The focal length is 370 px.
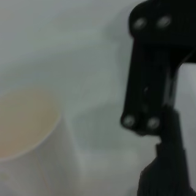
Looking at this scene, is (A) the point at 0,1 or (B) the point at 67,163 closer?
(B) the point at 67,163

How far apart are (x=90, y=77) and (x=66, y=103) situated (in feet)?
0.139

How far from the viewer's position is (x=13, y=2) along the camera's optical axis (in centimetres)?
59.5

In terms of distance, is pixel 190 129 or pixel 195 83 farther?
pixel 195 83

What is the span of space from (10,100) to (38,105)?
0.023 metres

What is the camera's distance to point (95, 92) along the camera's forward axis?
37.8 centimetres

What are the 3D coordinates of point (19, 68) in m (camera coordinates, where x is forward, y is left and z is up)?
(0.449, 0.095, 0.036)

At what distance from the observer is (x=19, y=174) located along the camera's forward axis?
0.242 m

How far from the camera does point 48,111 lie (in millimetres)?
262

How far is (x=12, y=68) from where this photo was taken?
1.482ft

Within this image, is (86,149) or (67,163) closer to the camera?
(67,163)

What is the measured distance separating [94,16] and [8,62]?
0.126 metres

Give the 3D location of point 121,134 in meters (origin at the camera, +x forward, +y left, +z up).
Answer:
(0.326, -0.020, -0.032)

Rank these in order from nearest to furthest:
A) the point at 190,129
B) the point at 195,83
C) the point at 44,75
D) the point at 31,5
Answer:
the point at 190,129 → the point at 195,83 → the point at 44,75 → the point at 31,5

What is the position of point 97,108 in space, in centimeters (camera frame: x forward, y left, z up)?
(36.0, 0.1, -1.0)

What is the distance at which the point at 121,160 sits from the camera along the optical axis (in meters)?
0.307

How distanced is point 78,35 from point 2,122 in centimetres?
22.0

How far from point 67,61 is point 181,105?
0.506 ft

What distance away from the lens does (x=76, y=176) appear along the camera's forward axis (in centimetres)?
29.0

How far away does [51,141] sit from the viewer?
24.0 centimetres

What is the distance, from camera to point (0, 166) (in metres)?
0.235

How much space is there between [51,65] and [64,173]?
0.639 ft

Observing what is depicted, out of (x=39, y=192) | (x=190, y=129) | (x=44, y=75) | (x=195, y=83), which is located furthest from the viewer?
(x=44, y=75)
